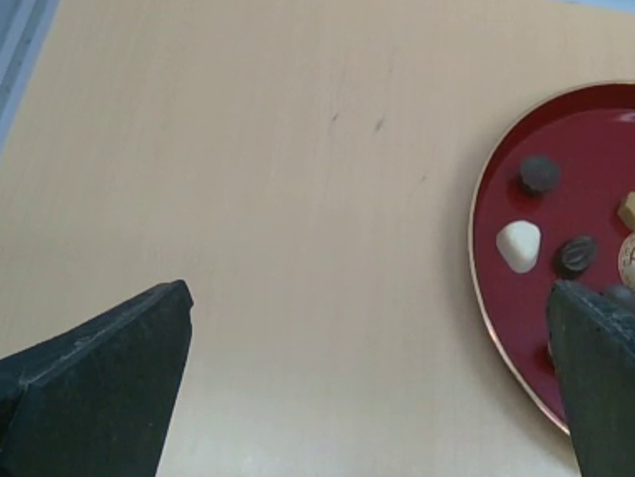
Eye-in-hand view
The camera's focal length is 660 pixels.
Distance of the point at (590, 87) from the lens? 0.476 meters
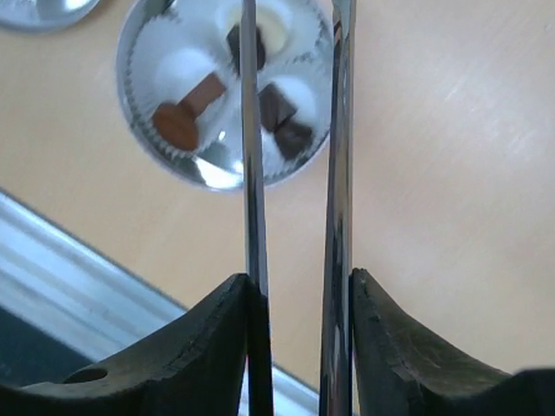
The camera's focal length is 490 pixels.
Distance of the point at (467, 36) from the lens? 0.325 meters
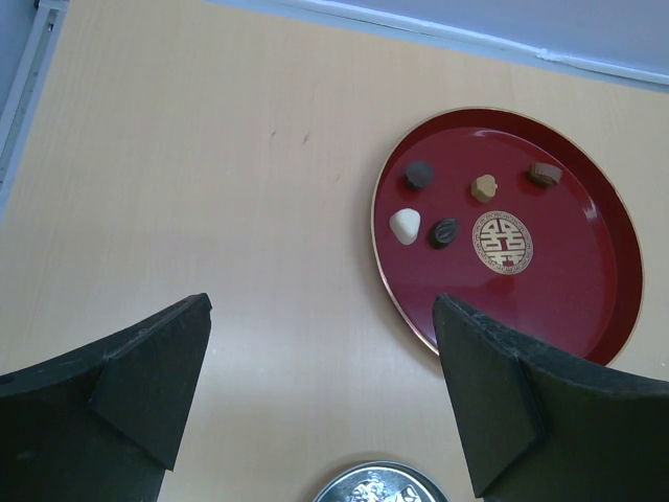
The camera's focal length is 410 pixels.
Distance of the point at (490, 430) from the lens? 0.098 meters
